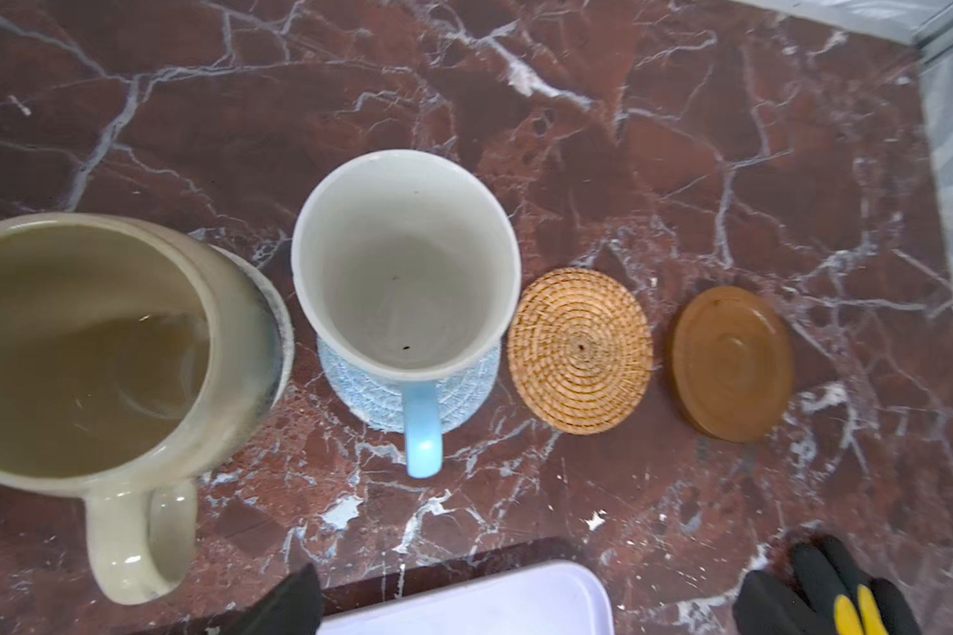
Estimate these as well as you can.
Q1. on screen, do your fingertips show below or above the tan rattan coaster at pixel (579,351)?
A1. below

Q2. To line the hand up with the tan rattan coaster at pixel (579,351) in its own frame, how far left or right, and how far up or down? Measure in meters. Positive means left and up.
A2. [-0.039, -0.044]

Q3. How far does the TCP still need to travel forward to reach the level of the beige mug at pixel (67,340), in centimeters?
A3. 10.4

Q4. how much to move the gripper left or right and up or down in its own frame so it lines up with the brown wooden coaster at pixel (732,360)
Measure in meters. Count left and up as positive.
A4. [-0.158, -0.064]

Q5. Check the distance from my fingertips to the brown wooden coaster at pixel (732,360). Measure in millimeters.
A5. 281

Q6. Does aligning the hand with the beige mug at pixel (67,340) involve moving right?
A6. no

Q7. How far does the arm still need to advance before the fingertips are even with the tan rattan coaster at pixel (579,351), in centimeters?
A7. 20.1

